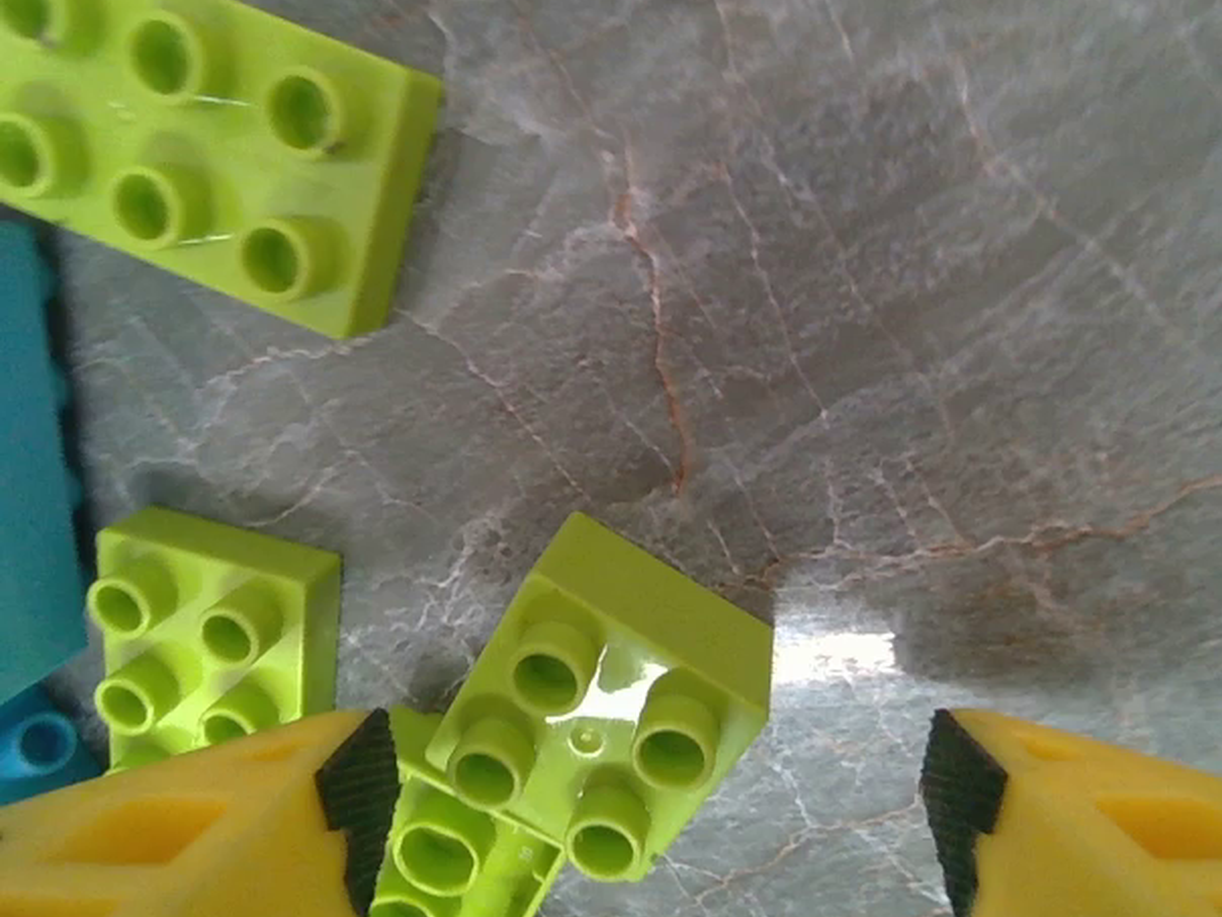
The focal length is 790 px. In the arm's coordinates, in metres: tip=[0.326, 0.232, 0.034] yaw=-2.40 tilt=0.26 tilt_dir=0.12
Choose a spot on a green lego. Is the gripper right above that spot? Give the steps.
Green lego: at (614, 697)
Spot straight below the gripper: (658, 744)
Error right in the image ≈ -0.005 m
Error up in the image ≈ 0.008 m
Image right, in the arm's axes = (cos(yaw), sin(yaw)) = (cos(-2.40), sin(-2.40)) = (-0.737, -0.675)
Image up, in the arm's axes = (-sin(yaw), cos(yaw)) = (0.675, -0.737)
Move = error right × image right + error up × image up = -0.005 × (-0.737, -0.675) + 0.008 × (0.675, -0.737) = (0.009, -0.003) m
Target = tip + move = (0.326, 0.232) + (0.009, -0.003) = (0.335, 0.229) m
Distance to move = √(0.009² + (-0.003)²) = 0.009 m
Lined up (within 0.02 m)? 0.009 < 0.02, so yes
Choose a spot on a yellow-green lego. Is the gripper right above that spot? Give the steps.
Yellow-green lego: at (209, 138)
Spot straight below the gripper: (658, 744)
Error right in the image ≈ -0.054 m
Error up in the image ≈ 0.068 m
Image right, in the arm's axes = (cos(yaw), sin(yaw)) = (cos(-2.40), sin(-2.40)) = (-0.737, -0.675)
Image up, in the arm's axes = (-sin(yaw), cos(yaw)) = (0.675, -0.737)
Move = error right × image right + error up × image up = -0.054 × (-0.737, -0.675) + 0.068 × (0.675, -0.737) = (0.086, -0.014) m
Target = tip + move = (0.326, 0.232) + (0.086, -0.014) = (0.412, 0.218) m
Distance to move = √(0.086² + (-0.014)²) = 0.087 m
Lined up (within 0.02 m)? 0.087 ≥ 0.02, so no
